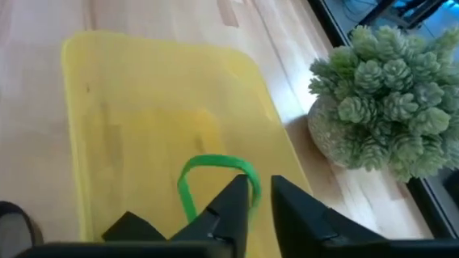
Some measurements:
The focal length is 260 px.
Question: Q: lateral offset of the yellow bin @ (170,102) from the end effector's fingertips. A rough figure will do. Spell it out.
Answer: Seven centimetres left

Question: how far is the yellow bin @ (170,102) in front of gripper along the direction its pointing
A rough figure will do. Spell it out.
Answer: Twelve centimetres

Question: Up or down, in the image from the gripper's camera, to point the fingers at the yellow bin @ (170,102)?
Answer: Up

